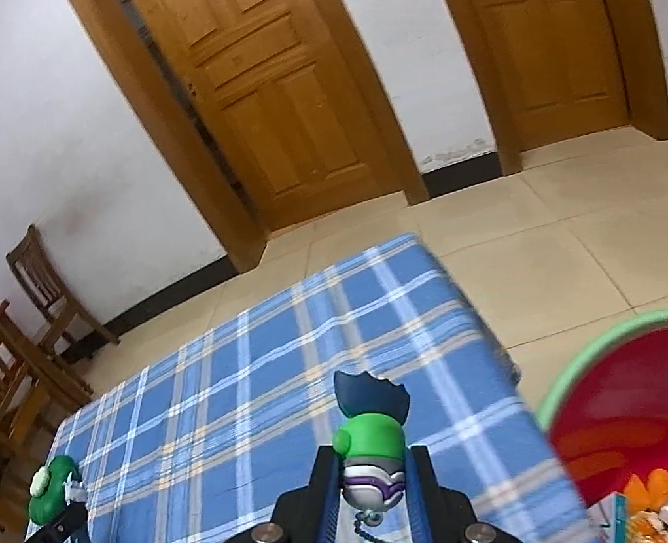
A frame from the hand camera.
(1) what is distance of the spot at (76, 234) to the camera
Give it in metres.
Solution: In camera coordinates, the spot at (76, 234) has a depth of 1.89 metres.
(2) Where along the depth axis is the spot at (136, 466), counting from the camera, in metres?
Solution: The distance from the camera to the spot at (136, 466) is 0.31 metres.
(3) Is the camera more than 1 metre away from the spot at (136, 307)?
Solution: Yes.
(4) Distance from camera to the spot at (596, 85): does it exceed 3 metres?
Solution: No.
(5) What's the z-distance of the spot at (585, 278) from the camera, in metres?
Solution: The camera's distance to the spot at (585, 278) comes out to 0.98 metres.
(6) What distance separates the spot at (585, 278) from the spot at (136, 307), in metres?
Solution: The straight-line distance between the spot at (585, 278) and the spot at (136, 307) is 2.21 metres.
